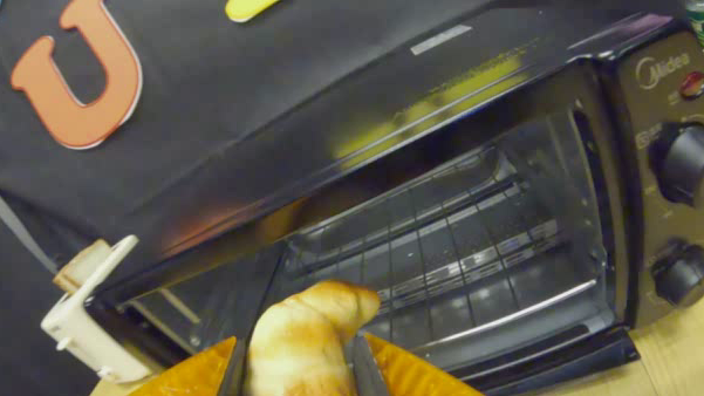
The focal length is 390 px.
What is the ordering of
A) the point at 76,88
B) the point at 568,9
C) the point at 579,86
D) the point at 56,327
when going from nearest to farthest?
1. the point at 579,86
2. the point at 56,327
3. the point at 568,9
4. the point at 76,88

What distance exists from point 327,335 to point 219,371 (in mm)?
43

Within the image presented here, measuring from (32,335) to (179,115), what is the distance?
60.8 cm

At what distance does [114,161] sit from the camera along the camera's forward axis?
60.1 cm

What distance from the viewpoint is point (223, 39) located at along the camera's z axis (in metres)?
0.508

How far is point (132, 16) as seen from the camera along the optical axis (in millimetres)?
483

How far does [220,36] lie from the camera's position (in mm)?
506

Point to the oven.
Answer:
(480,234)

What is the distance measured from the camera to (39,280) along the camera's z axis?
0.573 meters

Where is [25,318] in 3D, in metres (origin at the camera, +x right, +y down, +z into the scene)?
(-0.641, 0.283, 0.500)

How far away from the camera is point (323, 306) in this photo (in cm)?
14.7

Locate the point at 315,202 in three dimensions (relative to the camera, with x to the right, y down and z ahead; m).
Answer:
(-0.014, 0.002, 0.150)

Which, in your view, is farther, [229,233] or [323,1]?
[323,1]

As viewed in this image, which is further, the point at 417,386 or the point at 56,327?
the point at 56,327

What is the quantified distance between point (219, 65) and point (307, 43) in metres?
0.143

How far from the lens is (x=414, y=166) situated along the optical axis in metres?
0.141

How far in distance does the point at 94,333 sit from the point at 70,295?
88mm

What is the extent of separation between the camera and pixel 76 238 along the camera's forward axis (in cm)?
68.0

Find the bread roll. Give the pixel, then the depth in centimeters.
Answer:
(301, 375), 11.3 centimeters
